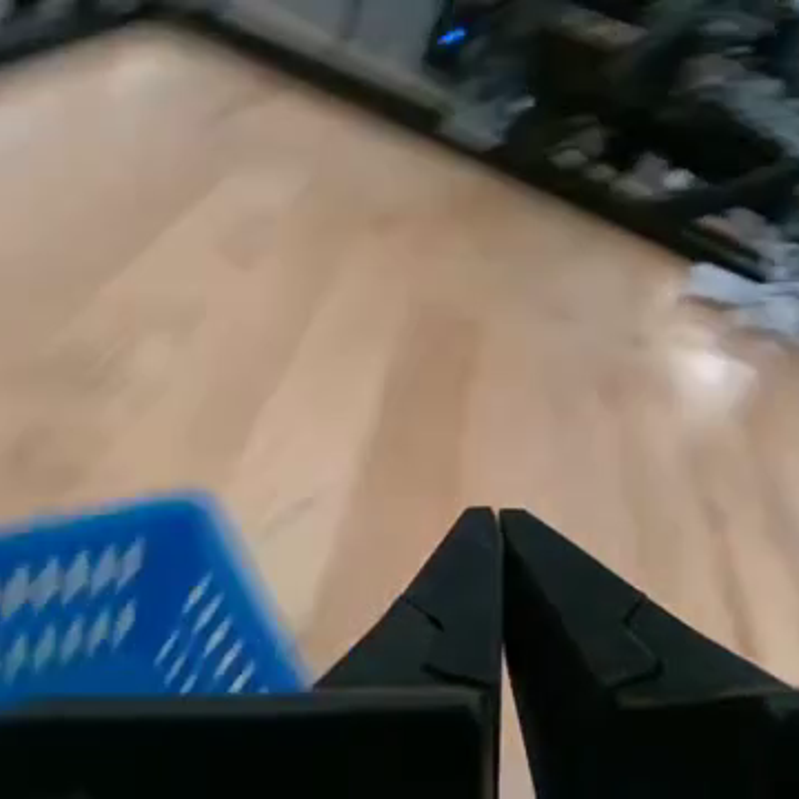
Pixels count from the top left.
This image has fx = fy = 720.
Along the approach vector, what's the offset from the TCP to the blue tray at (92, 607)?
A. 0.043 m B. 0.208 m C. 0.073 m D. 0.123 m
C
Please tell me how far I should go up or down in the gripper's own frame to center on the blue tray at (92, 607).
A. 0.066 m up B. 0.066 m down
B
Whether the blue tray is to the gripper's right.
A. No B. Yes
A
